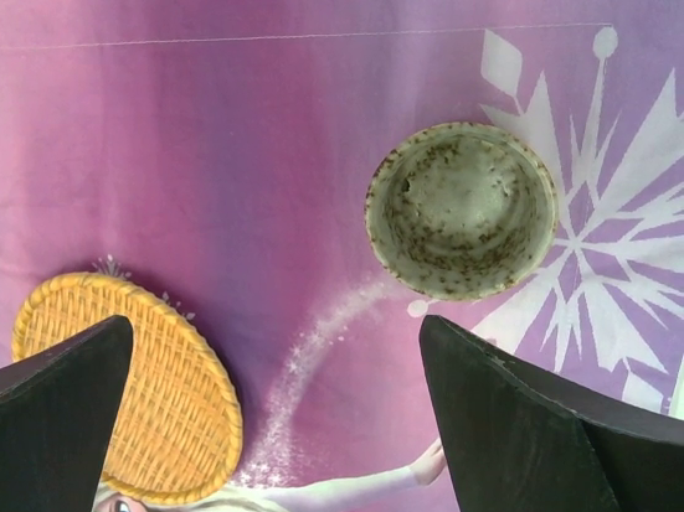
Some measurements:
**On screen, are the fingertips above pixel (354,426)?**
Yes.

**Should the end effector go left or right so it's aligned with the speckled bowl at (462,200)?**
I'd say right.

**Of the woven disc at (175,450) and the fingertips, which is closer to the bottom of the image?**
The woven disc at (175,450) is closer to the bottom edge than the fingertips.

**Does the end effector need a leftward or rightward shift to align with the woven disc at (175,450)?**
I'm going with left.

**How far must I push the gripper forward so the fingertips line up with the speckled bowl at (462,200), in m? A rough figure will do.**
0.08 metres or so.

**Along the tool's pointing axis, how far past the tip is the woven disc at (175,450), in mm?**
Approx. 32 millimetres.

